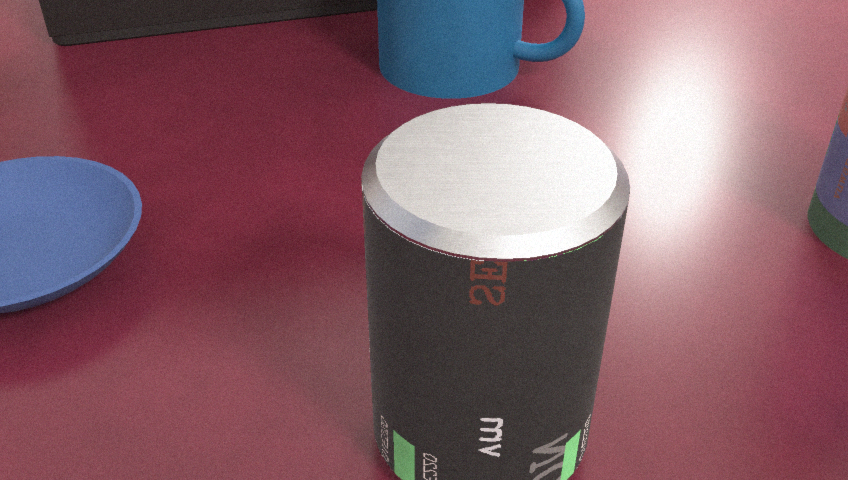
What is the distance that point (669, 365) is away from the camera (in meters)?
0.341

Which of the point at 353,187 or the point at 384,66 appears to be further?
the point at 384,66

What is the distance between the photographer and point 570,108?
49.4 cm

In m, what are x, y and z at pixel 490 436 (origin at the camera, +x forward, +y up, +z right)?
(0.263, -0.057, 0.019)

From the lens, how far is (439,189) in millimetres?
239

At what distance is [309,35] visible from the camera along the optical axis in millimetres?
566

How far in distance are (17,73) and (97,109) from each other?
71 millimetres

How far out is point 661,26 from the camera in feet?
1.894

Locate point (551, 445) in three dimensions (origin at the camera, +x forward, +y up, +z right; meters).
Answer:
(0.274, -0.062, 0.038)

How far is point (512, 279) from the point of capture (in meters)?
0.227

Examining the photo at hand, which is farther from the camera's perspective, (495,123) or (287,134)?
(287,134)

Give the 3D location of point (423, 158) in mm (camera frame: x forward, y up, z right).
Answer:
(251, 23, 0)

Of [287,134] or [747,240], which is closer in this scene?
[747,240]

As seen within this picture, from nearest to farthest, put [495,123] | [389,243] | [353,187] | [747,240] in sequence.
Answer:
[389,243] → [495,123] → [747,240] → [353,187]

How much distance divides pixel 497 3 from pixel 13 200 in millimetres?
257

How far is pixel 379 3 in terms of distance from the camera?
500 mm

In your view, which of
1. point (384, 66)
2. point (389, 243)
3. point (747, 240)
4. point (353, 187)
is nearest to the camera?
point (389, 243)

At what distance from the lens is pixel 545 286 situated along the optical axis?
231 millimetres

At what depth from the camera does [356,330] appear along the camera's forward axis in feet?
1.168

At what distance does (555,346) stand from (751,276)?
171mm

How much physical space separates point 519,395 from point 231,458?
0.110 m

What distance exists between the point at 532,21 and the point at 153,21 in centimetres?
23.7

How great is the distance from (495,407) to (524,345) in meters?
0.025
